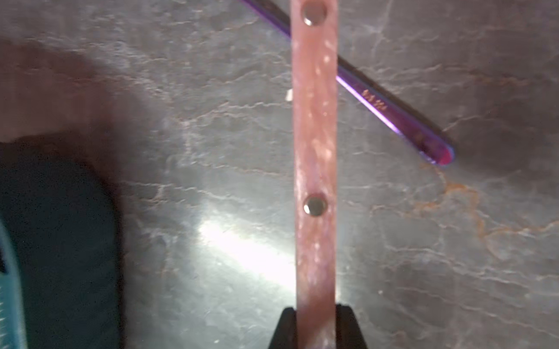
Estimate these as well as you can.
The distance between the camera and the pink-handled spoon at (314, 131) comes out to 7.3 cm.
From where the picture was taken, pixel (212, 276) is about 19.9 cm away.
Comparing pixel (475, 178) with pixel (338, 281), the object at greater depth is pixel (338, 281).
